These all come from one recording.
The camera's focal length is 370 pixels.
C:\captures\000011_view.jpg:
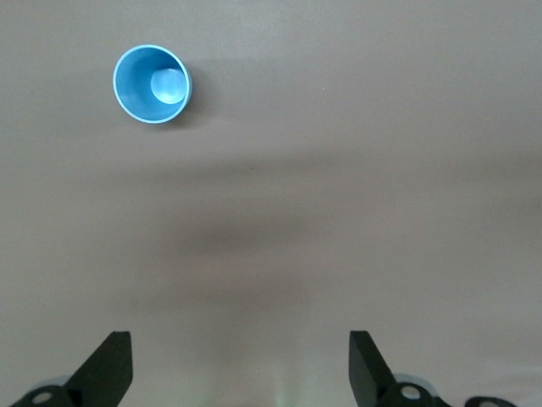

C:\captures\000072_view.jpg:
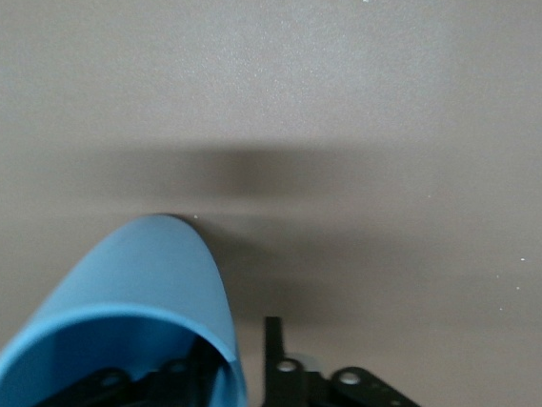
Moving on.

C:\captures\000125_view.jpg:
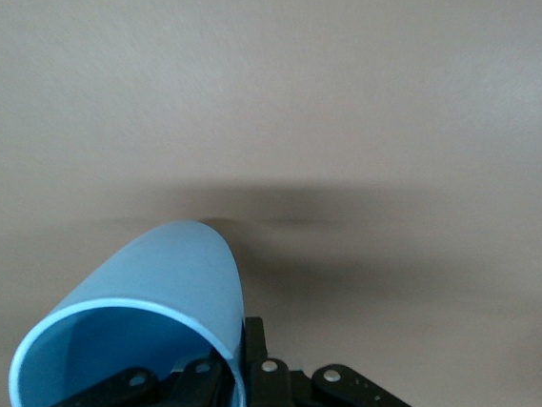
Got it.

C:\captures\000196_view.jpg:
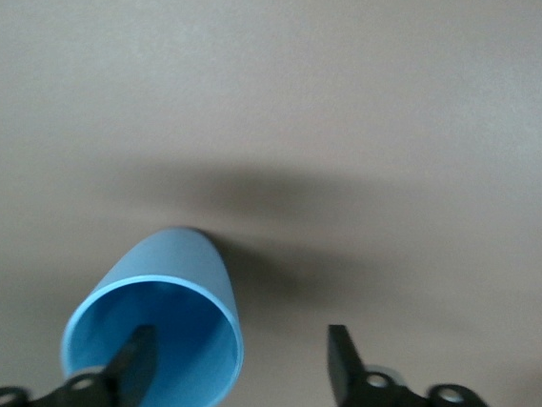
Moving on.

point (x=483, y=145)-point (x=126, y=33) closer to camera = Point (x=126, y=33)
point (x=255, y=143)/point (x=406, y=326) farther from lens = Point (x=406, y=326)
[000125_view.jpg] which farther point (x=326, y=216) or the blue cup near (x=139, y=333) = Point (x=326, y=216)
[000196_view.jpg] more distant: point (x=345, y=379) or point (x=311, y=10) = Point (x=311, y=10)
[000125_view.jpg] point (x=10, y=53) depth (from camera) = 0.219 m
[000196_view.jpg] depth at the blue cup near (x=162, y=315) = 0.238 m
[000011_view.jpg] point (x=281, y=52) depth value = 0.471 m
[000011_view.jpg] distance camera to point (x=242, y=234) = 0.546 m
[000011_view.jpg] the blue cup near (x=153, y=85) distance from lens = 0.470 m
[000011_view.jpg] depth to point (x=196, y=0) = 0.443 m
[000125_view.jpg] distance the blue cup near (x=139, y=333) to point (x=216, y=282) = 0.065 m
